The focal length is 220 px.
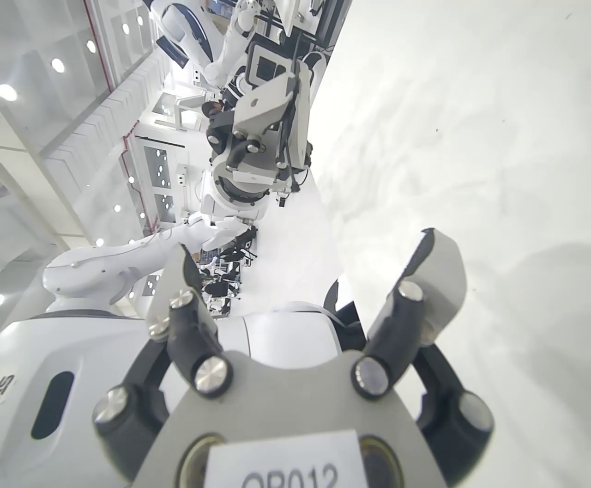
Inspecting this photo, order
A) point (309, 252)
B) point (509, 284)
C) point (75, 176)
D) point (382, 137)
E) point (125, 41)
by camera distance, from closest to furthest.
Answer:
point (509, 284) < point (382, 137) < point (309, 252) < point (75, 176) < point (125, 41)

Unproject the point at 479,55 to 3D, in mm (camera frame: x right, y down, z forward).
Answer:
(141, -139, 162)

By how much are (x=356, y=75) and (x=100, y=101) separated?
6.552 meters

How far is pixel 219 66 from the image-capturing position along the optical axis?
3.725 feet

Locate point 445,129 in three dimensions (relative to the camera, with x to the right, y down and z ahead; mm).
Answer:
(129, -92, 183)

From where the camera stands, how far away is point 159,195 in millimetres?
5437

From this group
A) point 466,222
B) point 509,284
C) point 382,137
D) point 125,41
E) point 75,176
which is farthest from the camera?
point 125,41

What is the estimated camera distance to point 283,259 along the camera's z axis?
2661mm

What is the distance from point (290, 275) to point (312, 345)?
196.6 cm

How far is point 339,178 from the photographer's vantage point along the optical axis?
33.4 cm

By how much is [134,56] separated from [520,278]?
24.811 ft

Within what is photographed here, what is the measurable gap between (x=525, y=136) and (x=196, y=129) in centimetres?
627.9

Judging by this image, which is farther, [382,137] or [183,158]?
[183,158]

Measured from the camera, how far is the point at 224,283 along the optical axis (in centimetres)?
427.4

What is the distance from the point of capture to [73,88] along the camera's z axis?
387.7cm

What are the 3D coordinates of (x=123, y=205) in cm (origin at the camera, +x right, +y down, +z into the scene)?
(-445.9, -71.3, 519.9)

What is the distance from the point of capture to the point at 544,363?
11.8cm

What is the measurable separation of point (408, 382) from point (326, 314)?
0.345 m

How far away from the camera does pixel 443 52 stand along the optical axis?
0.189 meters

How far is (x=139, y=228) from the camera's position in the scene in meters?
5.840

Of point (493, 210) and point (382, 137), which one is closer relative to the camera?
point (493, 210)

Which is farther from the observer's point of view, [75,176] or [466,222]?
[75,176]

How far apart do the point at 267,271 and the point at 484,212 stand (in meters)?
3.213
